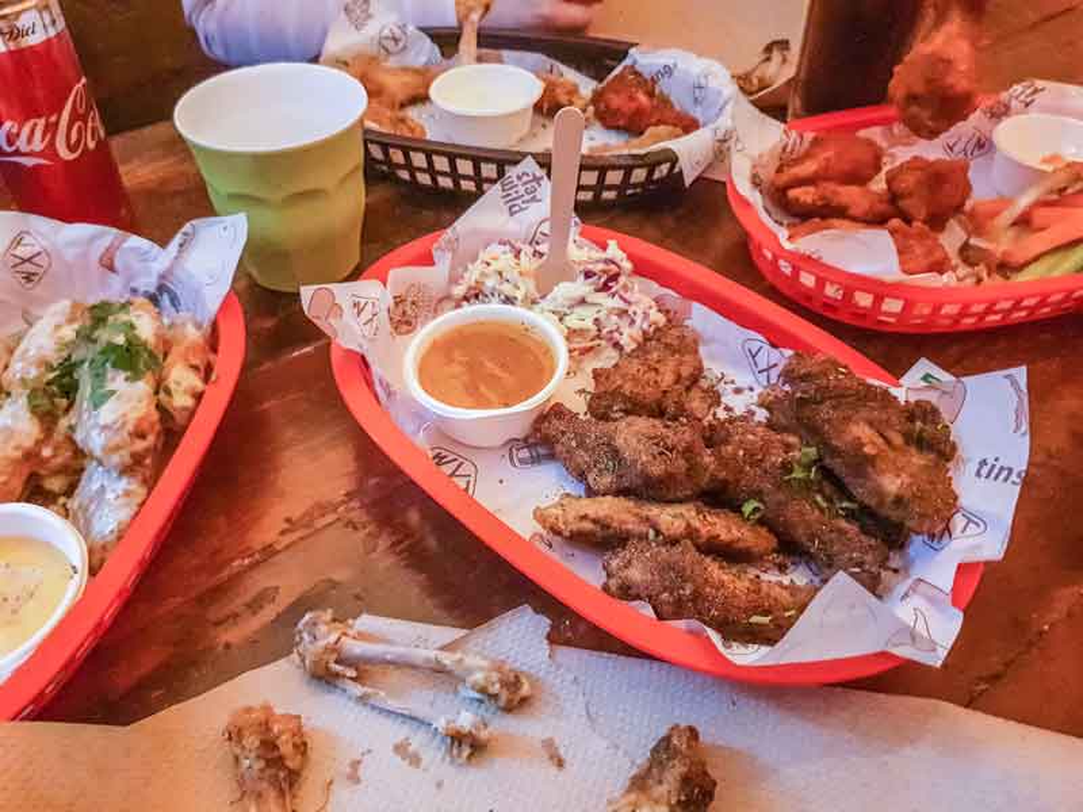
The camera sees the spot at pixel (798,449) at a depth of 0.446 m.
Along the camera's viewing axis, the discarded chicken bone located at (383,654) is 0.408 m out.
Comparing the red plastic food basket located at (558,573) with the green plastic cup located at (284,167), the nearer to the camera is the red plastic food basket.
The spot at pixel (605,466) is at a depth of 0.448 m.
